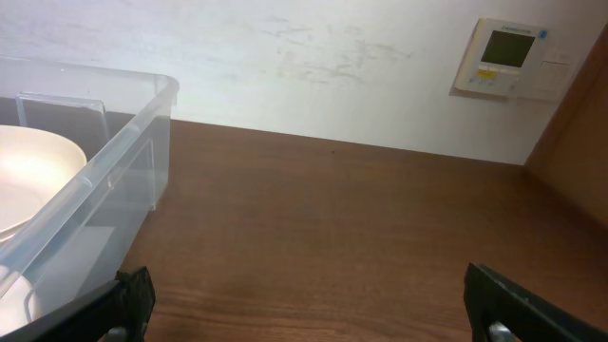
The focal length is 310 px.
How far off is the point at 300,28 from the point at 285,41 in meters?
0.033

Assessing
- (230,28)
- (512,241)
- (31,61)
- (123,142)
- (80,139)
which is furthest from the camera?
(230,28)

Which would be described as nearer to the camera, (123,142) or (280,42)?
(123,142)

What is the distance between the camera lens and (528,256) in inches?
15.92

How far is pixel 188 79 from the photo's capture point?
0.564m

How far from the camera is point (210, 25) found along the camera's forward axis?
52.0cm

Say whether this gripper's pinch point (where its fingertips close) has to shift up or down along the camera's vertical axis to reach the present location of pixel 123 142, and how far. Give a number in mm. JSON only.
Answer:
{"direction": "up", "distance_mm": 56}

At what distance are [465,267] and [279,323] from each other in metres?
0.237

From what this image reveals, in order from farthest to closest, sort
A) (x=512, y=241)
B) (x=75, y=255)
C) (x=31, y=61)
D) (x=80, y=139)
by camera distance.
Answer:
(x=512, y=241) > (x=80, y=139) > (x=31, y=61) > (x=75, y=255)

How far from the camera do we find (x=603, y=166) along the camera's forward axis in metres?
0.523

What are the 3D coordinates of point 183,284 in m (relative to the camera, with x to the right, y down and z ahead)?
(-0.110, 0.107, 0.287)

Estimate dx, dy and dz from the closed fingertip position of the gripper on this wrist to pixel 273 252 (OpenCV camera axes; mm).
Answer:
(-31, 56, 246)

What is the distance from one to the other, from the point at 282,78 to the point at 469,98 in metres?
0.360

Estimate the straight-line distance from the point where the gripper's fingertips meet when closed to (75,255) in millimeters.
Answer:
184

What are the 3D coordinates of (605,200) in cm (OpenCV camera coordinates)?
(51.2, 5.2, 51.4)

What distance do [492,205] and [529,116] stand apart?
0.793 feet

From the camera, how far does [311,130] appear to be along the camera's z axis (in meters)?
0.619

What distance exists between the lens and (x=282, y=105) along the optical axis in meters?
0.593

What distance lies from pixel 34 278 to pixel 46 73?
300 mm

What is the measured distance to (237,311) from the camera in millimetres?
272

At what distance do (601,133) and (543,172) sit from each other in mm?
121

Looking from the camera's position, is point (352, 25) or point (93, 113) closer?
point (93, 113)

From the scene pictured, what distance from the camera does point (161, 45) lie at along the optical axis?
0.534 meters

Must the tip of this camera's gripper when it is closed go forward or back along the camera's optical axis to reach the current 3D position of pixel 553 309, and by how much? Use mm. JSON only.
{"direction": "back", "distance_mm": 28}

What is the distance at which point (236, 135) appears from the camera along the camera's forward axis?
58.2 cm

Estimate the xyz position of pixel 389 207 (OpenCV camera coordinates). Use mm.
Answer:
(130, 55, 451)
